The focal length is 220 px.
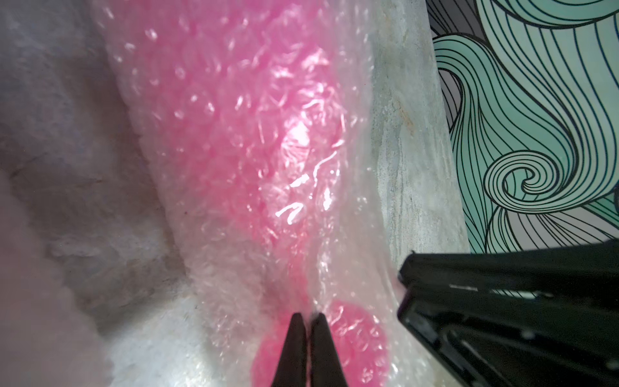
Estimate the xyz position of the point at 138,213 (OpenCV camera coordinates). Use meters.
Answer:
(-0.079, 0.007, 0.103)

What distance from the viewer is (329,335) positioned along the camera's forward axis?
7.9 centimetres

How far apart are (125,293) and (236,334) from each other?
6.3 cm

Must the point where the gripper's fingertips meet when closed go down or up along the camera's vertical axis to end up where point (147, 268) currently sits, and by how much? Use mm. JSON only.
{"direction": "up", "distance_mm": 18}

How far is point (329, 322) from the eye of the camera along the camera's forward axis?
16.7cm

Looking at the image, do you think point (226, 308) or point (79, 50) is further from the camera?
point (226, 308)

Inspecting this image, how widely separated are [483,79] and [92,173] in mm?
519

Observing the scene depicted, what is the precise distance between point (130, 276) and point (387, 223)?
0.725 ft

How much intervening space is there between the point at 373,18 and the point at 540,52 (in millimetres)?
282

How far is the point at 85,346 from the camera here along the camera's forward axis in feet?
0.296

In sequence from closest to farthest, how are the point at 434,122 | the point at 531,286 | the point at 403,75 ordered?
the point at 531,286 → the point at 403,75 → the point at 434,122

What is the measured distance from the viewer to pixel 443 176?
0.349 metres

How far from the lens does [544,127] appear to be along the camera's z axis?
1.136ft

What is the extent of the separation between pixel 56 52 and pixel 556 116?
1.801 ft

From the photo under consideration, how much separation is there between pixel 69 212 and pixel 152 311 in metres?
0.054

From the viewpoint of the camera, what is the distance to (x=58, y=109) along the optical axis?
8.8cm

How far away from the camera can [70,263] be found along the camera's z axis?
8.8 cm

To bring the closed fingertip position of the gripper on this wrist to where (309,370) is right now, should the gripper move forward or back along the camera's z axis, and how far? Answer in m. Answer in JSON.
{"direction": "back", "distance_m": 0.024}

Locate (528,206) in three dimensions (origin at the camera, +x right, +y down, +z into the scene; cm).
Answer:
(41.3, 1.7, 39.9)

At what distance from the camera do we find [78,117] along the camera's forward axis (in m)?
0.092

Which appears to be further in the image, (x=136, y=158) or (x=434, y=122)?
(x=434, y=122)

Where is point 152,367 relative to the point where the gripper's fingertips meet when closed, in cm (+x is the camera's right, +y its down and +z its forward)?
(-7.4, 2.7, 0.9)

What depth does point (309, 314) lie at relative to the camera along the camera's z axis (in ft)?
0.298

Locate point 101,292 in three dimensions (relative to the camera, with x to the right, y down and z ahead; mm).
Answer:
(-88, 39, 94)

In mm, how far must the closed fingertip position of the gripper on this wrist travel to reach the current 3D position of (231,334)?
62

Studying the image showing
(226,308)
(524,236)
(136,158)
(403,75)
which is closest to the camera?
(136,158)

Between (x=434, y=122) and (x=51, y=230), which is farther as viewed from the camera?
(x=434, y=122)
